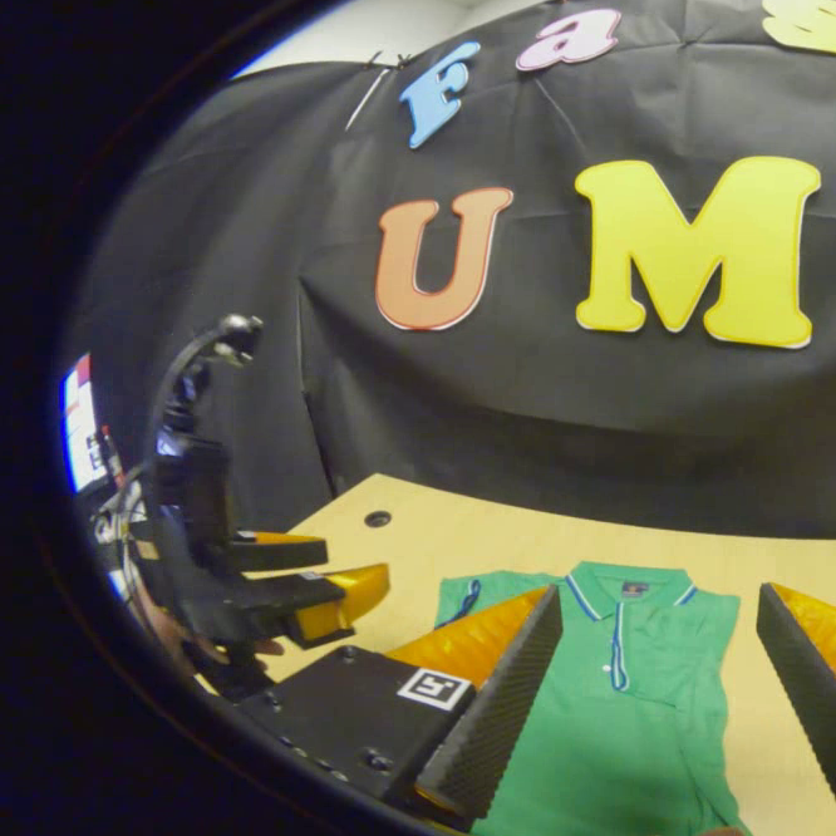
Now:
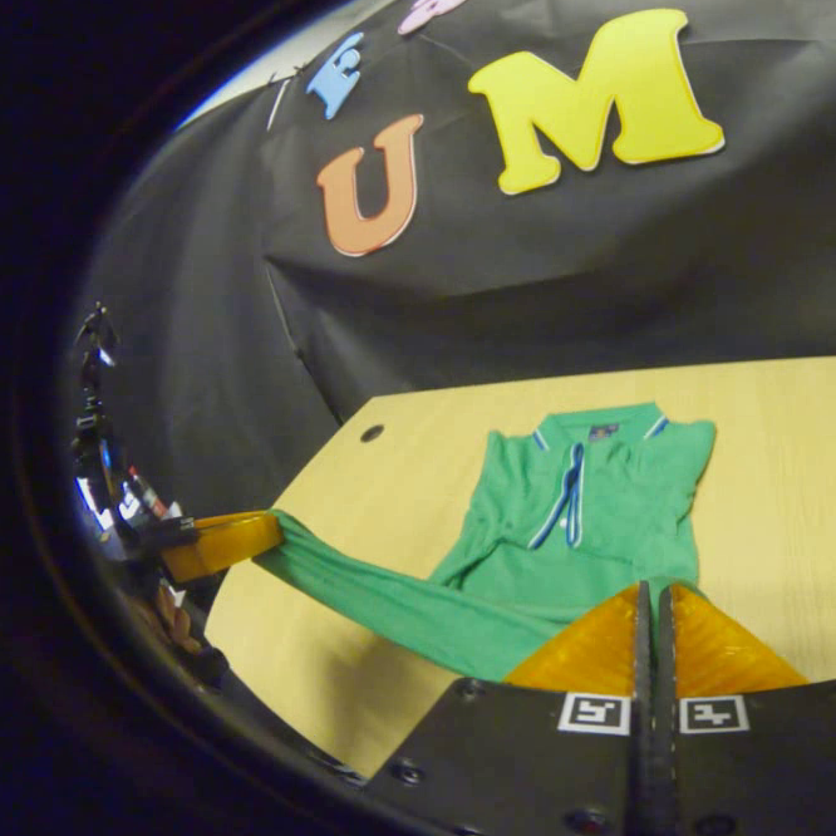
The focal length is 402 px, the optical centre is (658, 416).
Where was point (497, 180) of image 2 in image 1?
[575, 306]
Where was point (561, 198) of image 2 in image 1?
[635, 351]
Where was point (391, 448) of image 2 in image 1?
[399, 543]
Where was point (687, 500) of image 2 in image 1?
[717, 661]
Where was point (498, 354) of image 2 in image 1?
[523, 474]
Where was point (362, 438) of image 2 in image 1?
[365, 520]
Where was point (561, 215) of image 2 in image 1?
[630, 368]
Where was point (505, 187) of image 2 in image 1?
[581, 318]
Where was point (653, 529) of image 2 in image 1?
[690, 682]
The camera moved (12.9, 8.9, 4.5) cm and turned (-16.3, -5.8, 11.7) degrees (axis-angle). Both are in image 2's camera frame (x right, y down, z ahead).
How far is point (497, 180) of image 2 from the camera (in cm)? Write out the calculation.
Match in image 1: (575, 306)
Lens distortion: too large to triangulate
Depth by eye: about 48.5 cm
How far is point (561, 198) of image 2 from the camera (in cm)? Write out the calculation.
Match in image 1: (635, 351)
Lens distortion: too large to triangulate
Depth by eye: about 49.5 cm
